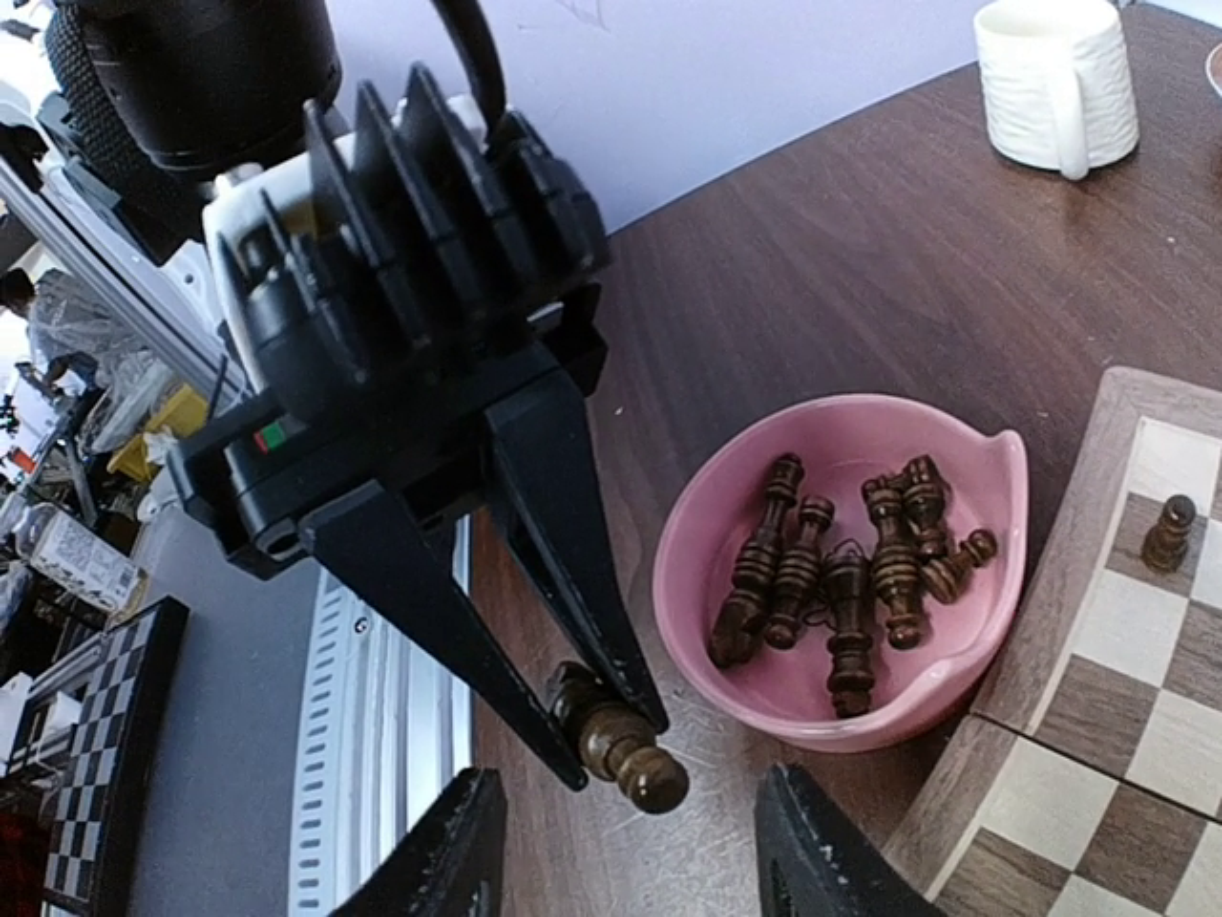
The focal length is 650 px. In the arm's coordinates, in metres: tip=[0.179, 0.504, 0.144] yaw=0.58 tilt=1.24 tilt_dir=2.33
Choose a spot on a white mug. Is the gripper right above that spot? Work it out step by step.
White mug: pixel (1054, 56)
Spot straight below the gripper: (668, 817)
Error right in the picture ≈ 0.239 m
Error up in the picture ≈ 0.293 m
Picture right, in the arm's axes = (cos(yaw), sin(yaw)) = (cos(0.58), sin(0.58)) = (0.836, 0.548)
Picture up, in the arm's axes = (-sin(yaw), cos(yaw)) = (-0.548, 0.836)
Move = error right · picture right + error up · picture up = 0.239 · (0.836, 0.548) + 0.293 · (-0.548, 0.836) = (0.039, 0.376) m
Goal = tip + move = (0.179, 0.504) + (0.039, 0.376) = (0.218, 0.880) m
Distance to move = √(0.039² + 0.376²) = 0.378 m
Lined up (within 0.02 m)? 0.378 ≥ 0.02, so no
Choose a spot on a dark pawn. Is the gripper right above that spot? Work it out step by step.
Dark pawn: pixel (613, 740)
Spot straight below the gripper: (668, 817)
Error right in the picture ≈ -0.012 m
Error up in the picture ≈ 0.018 m
Picture right, in the arm's axes = (cos(yaw), sin(yaw)) = (cos(0.58), sin(0.58)) = (0.836, 0.548)
Picture up, in the arm's axes = (-sin(yaw), cos(yaw)) = (-0.548, 0.836)
Move = error right · picture right + error up · picture up = -0.012 · (0.836, 0.548) + 0.018 · (-0.548, 0.836) = (-0.020, 0.008) m
Goal = tip + move = (0.179, 0.504) + (-0.020, 0.008) = (0.159, 0.512) m
Distance to move = √((-0.020)² + 0.008²) = 0.022 m
Lined up (within 0.02 m)? 0.022 ≥ 0.02, so no
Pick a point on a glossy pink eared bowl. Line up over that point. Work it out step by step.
Glossy pink eared bowl: pixel (850, 438)
Spot straight below the gripper: (668, 817)
Error right in the picture ≈ 0.047 m
Error up in the picture ≈ 0.147 m
Picture right, in the arm's axes = (cos(yaw), sin(yaw)) = (cos(0.58), sin(0.58)) = (0.836, 0.548)
Picture up, in the arm's axes = (-sin(yaw), cos(yaw)) = (-0.548, 0.836)
Move = error right · picture right + error up · picture up = 0.047 · (0.836, 0.548) + 0.147 · (-0.548, 0.836) = (-0.041, 0.149) m
Goal = tip + move = (0.179, 0.504) + (-0.041, 0.149) = (0.138, 0.653) m
Distance to move = √((-0.041)² + 0.149²) = 0.155 m
Lined up already (within 0.02 m)? 0.155 ≥ 0.02, so no
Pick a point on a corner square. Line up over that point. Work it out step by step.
Corner square: pixel (1131, 619)
Spot straight below the gripper: (668, 817)
Error right in the picture ≈ 0.115 m
Error up in the picture ≈ 0.041 m
Picture right, in the arm's axes = (cos(yaw), sin(yaw)) = (cos(0.58), sin(0.58)) = (0.836, 0.548)
Picture up, in the arm's axes = (-sin(yaw), cos(yaw)) = (-0.548, 0.836)
Move = error right · picture right + error up · picture up = 0.115 · (0.836, 0.548) + 0.041 · (-0.548, 0.836) = (0.074, 0.097) m
Goal = tip + move = (0.179, 0.504) + (0.074, 0.097) = (0.253, 0.601) m
Distance to move = √(0.074² + 0.097²) = 0.122 m
Lined up already (within 0.02 m)? 0.122 ≥ 0.02, so no
